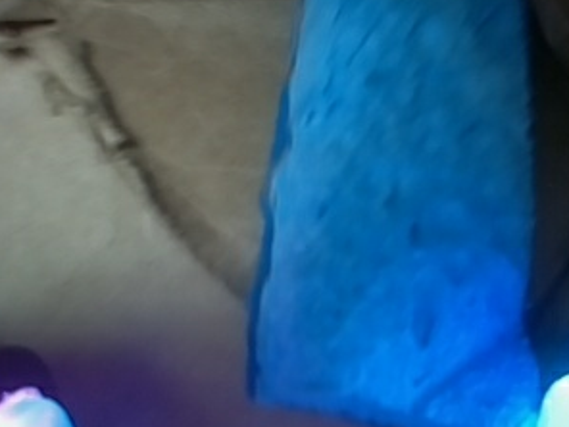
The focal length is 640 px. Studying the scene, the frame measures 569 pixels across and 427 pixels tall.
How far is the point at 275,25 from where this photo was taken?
93mm

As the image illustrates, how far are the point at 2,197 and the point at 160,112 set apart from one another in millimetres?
25

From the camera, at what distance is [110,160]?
3.52 inches

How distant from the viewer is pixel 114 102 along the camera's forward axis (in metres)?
0.09

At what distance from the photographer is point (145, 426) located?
0.09 meters

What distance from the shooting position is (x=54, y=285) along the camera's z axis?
8.8 cm

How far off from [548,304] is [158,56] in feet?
0.22

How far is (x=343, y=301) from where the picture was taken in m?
0.08

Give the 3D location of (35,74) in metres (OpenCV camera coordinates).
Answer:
(-0.036, -0.020, 0.089)

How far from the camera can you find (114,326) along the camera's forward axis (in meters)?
0.09

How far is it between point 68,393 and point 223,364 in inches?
0.84

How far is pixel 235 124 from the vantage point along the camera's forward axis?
91 millimetres

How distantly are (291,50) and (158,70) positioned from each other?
19mm

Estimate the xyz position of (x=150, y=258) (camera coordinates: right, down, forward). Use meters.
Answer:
(-0.019, 0.006, 0.089)

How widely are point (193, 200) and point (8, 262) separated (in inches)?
1.05

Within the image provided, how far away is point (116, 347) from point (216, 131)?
0.03m

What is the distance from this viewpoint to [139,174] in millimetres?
89

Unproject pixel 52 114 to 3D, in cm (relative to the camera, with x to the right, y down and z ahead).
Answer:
(-3.3, -1.4, 8.9)
